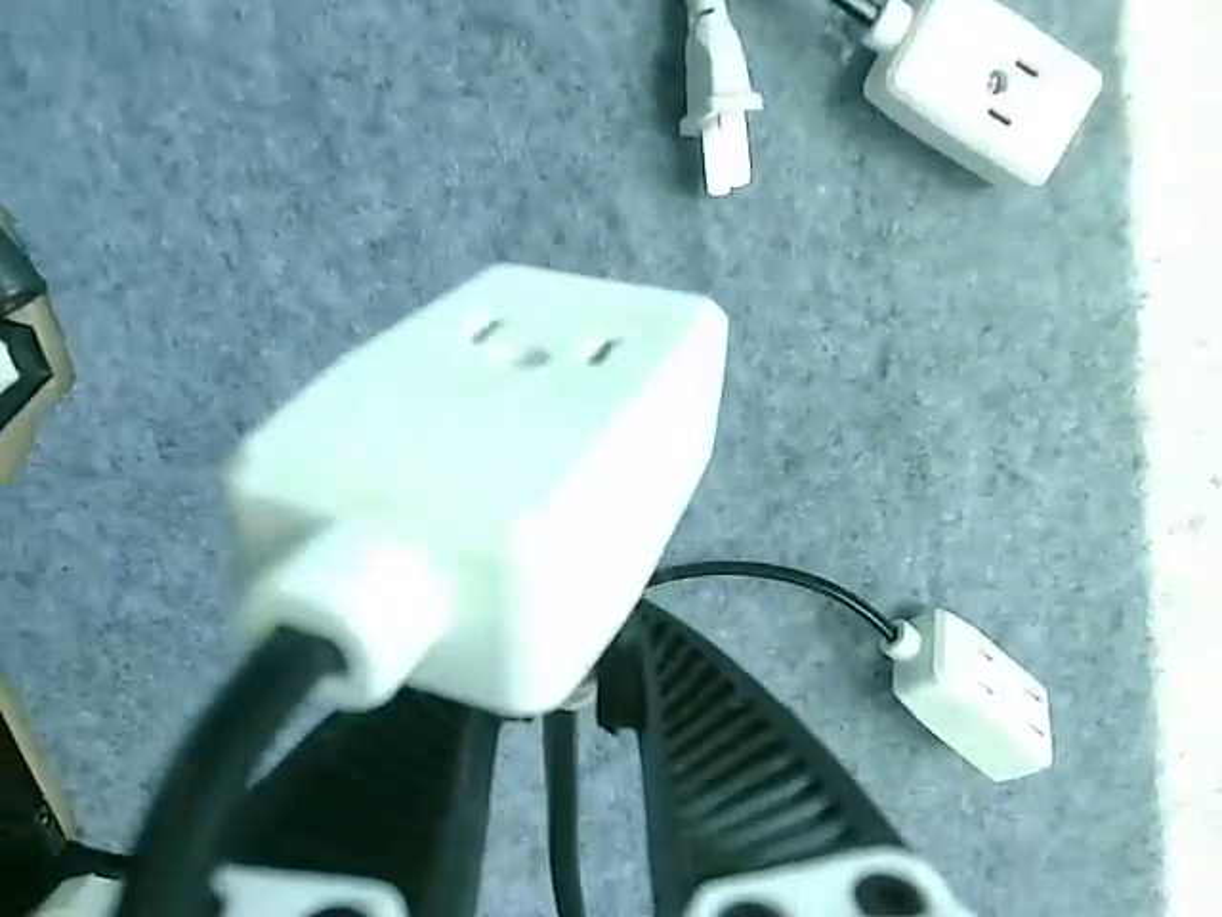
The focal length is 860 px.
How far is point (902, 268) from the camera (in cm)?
23.8
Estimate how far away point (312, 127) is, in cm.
20.9
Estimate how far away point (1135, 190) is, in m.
0.241
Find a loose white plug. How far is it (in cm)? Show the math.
Location: (716, 106)
Edges: (685, 96), (760, 100)
Size in the image = √((760 − 685)² + (100 − 96)²) = 75 px
Real size ≈ 1.9 cm
Distance from the camera = focal length × real size ÷ size in the image = 860 × 1.9 ÷ 75 = 21.8 cm
